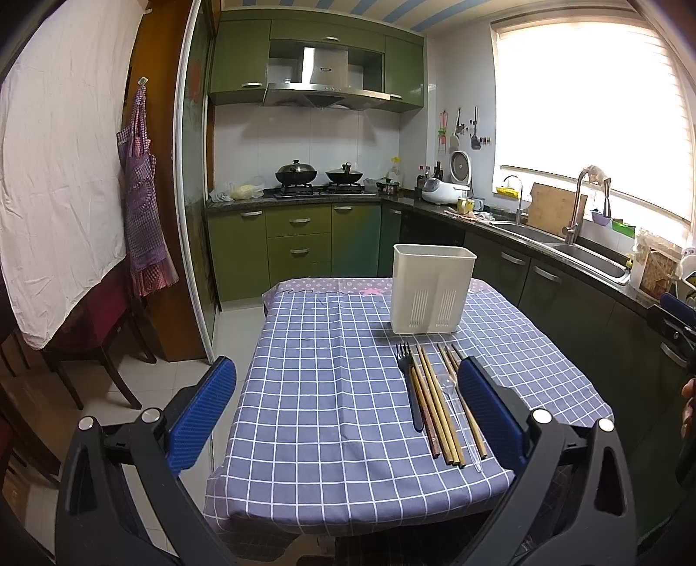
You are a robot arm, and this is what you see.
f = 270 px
Q: What's the distance between pixel column 504, row 238 and pixel column 485, row 485, in cm? Return JSON.
A: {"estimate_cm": 102.2}
Q: the depth at pixel column 157, row 416, in cm? Return JSON.
A: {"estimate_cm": 6.3}
Q: delta depth pixel column 504, row 238 vs pixel column 283, row 313, in cm? Return JSON.
A: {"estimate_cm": 42.8}
Q: Which one is more distant from the lens: pixel column 201, row 258 or pixel column 485, row 485? Return JSON.
A: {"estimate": "pixel column 201, row 258"}
Q: Now determine: pixel column 202, row 273 or pixel column 308, row 271, which is farther from the camera? Return JSON.
A: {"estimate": "pixel column 308, row 271"}
